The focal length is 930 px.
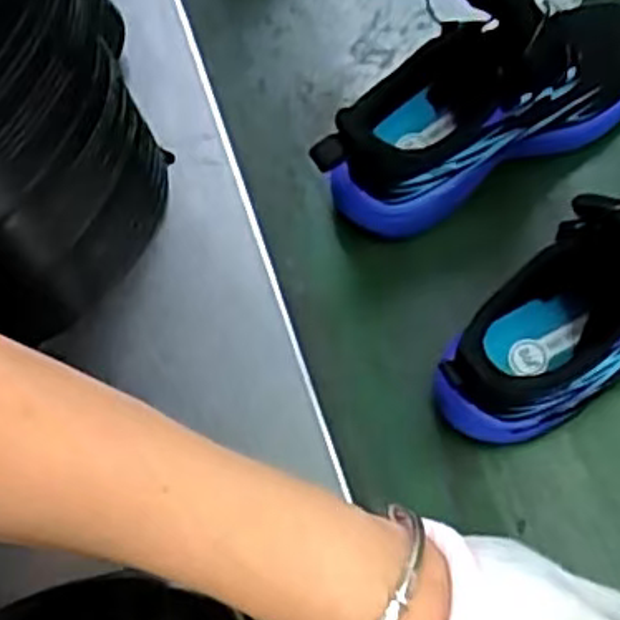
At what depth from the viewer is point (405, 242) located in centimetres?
53.9

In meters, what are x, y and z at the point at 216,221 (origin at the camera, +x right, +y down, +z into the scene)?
(-0.051, -0.048, 0.518)

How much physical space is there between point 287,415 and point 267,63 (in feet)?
0.730

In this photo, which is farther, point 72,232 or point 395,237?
point 395,237

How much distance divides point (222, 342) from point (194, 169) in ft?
0.340

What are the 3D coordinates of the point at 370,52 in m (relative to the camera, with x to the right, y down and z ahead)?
(0.037, -0.154, 0.565)

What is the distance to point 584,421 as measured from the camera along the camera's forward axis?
0.484 metres

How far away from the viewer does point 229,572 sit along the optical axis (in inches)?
11.56

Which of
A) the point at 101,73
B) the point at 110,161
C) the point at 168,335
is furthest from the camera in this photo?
the point at 168,335

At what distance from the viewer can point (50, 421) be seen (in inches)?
10.82

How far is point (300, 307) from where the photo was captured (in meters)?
0.512

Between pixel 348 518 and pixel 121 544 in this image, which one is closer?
pixel 121 544

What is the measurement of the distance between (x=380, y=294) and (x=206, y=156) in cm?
12.5

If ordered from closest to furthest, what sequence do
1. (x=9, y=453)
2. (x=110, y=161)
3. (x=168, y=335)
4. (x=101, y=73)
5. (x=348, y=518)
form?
(x=9, y=453), (x=348, y=518), (x=101, y=73), (x=110, y=161), (x=168, y=335)

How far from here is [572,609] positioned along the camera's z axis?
0.322 metres

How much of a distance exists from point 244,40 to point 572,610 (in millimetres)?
400

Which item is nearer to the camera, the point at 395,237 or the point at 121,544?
the point at 121,544

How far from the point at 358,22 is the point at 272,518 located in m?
0.364

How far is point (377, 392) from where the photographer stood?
49.4 centimetres

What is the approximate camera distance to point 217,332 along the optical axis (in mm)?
497

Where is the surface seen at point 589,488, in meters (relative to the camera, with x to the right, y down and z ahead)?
(0.146, 0.093, 0.474)

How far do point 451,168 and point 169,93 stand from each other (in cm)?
17.7

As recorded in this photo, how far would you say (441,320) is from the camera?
51.8cm
